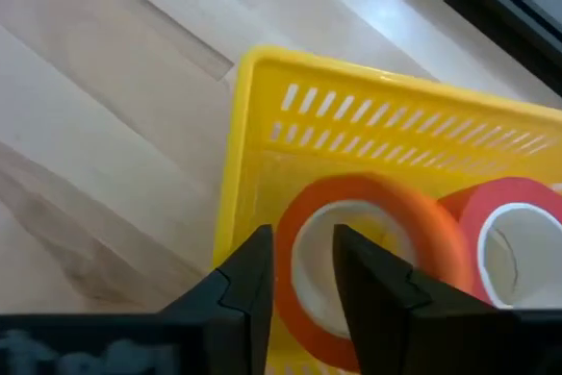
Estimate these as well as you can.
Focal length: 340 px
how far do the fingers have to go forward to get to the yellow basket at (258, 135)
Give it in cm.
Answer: Approx. 5.0 centimeters
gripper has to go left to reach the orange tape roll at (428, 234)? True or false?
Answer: False
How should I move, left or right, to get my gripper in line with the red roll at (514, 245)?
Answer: Right
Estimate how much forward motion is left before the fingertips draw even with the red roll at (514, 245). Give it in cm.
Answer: Approx. 1.9 centimeters
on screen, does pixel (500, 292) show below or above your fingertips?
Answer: Below
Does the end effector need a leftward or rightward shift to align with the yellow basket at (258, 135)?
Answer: Left
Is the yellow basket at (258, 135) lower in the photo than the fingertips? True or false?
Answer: False
